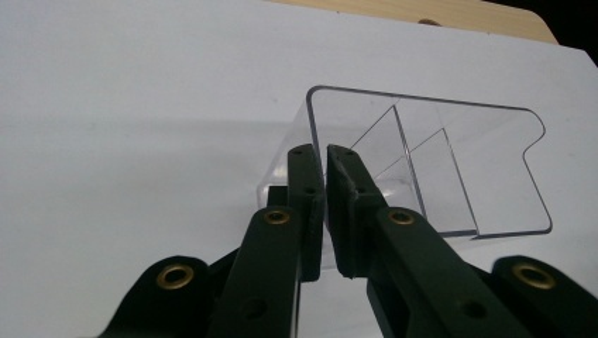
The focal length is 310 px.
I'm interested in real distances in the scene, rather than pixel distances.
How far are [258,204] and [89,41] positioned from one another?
0.164 metres

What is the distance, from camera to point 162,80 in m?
0.214

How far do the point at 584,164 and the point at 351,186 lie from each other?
378 millimetres

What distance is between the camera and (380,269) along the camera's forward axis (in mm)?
77

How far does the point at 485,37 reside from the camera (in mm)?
364

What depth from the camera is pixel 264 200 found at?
0.200 metres

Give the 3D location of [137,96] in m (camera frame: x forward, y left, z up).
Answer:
(0.203, 0.107, 0.048)

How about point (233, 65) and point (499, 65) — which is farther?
point (499, 65)

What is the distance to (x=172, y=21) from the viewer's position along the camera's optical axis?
0.238 meters

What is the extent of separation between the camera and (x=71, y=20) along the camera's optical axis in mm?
212

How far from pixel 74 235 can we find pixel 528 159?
37.8 centimetres

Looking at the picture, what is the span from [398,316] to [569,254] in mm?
298

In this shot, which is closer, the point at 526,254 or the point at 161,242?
the point at 161,242

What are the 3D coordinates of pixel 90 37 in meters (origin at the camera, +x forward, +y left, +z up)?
(0.211, 0.144, 0.092)

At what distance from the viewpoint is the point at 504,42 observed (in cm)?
37.1

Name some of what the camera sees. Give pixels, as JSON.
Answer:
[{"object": "wall", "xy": [405, 145]}]

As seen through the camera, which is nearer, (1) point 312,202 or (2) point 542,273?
(2) point 542,273

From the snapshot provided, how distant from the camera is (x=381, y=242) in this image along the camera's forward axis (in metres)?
0.071
